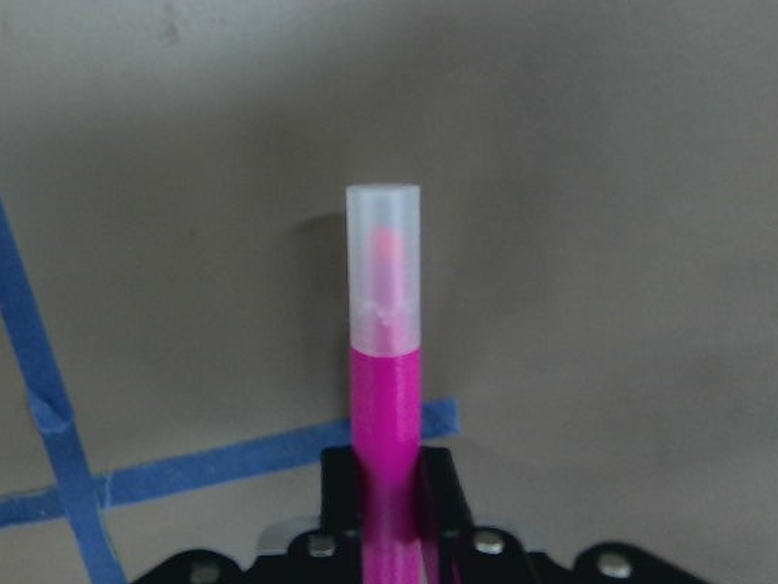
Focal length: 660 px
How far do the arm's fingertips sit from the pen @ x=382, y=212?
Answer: 68 mm
